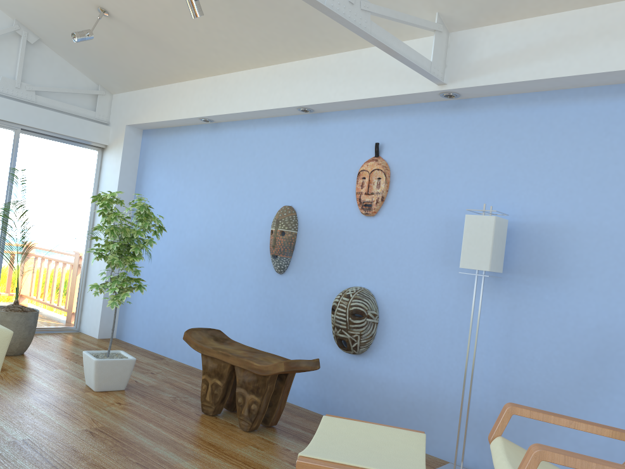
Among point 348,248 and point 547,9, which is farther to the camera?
point 348,248

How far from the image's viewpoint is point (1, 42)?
5.20 m

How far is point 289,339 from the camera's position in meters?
4.26

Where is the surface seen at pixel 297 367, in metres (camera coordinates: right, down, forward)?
(-0.08, 0.77, 3.25)

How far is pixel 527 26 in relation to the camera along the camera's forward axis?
10.1 ft

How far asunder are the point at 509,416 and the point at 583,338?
2.86 ft

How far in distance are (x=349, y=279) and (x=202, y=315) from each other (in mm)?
1635

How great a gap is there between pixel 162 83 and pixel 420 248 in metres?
3.14

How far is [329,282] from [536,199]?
5.09 ft

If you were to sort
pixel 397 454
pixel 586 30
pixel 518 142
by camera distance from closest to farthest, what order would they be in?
pixel 397 454
pixel 586 30
pixel 518 142

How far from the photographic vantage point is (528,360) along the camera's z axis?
309 centimetres

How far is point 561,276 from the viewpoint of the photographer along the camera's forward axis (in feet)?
9.93

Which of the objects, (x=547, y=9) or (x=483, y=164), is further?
(x=483, y=164)

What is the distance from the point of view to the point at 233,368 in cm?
360

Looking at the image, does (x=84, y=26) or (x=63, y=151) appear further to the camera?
(x=63, y=151)

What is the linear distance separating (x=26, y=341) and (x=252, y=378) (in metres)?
2.30

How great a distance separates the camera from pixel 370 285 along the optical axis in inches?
151

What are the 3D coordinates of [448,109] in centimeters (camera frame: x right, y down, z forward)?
(86, -80, 358)

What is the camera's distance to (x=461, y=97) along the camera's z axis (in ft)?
11.5

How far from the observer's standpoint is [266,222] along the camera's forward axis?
4.55 meters

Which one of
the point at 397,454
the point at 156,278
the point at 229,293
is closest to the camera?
the point at 397,454

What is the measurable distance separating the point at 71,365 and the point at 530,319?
11.4 feet

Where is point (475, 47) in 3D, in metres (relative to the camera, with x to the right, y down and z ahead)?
(0.95, -1.09, 3.28)
